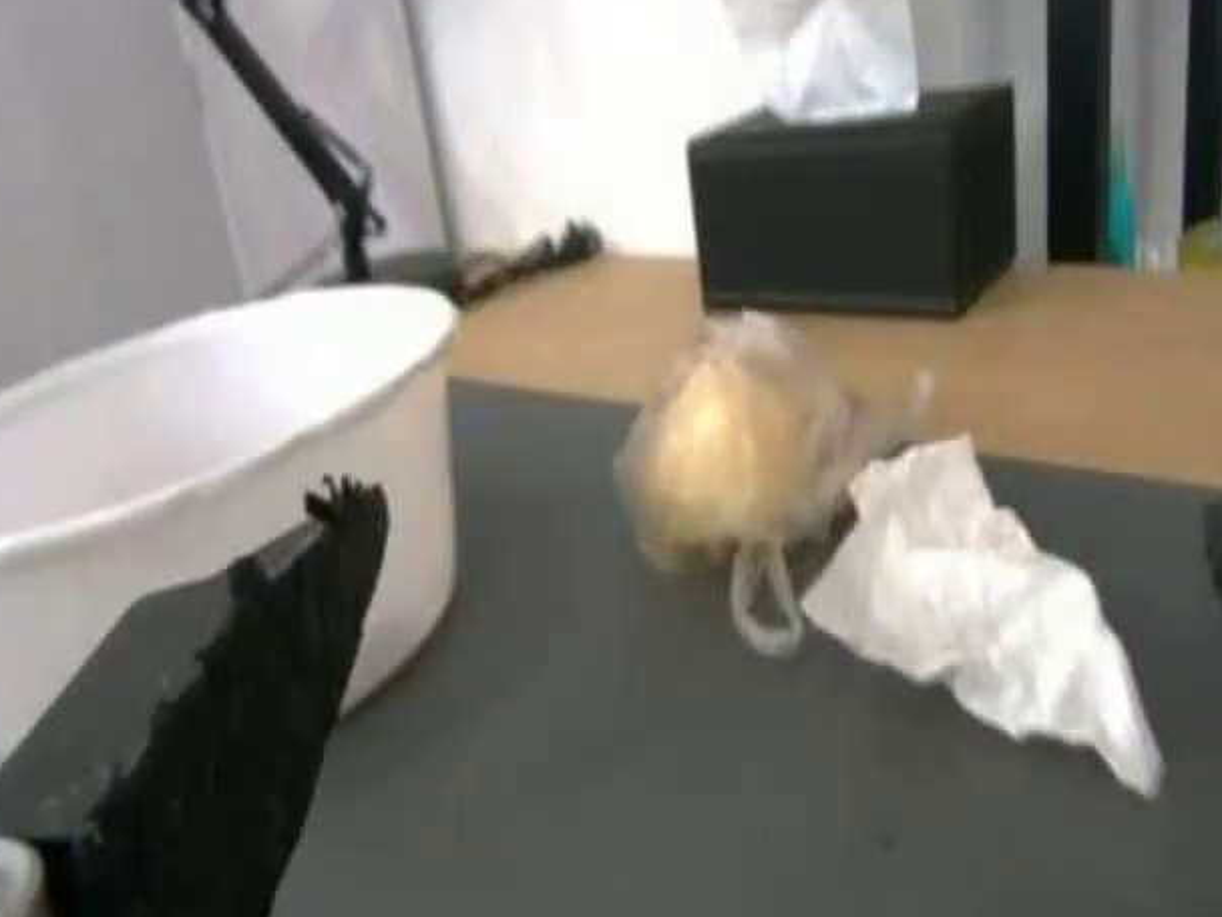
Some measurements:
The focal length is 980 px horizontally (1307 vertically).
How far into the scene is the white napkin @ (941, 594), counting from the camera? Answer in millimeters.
Approximately 335 mm
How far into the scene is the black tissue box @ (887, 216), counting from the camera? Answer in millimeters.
Approximately 639 mm
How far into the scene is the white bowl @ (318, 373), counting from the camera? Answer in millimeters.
Approximately 490 mm
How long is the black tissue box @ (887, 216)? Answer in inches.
Approximately 8.9 in
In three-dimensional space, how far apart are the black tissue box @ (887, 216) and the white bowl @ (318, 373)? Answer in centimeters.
Approximately 35.8 cm
